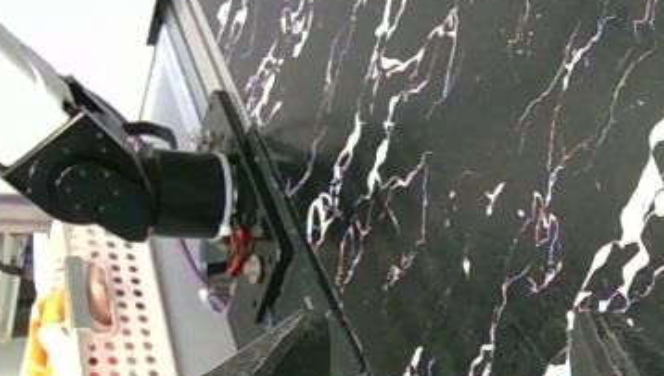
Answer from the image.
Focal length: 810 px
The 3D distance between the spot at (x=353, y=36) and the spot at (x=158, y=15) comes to 42.6 centimeters.
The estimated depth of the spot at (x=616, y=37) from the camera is 27.3 centimeters.
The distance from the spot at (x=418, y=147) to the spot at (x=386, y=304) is 8.2 centimeters.
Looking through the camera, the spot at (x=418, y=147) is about 39.0 centimeters away.
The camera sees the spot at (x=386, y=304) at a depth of 40.7 centimeters.
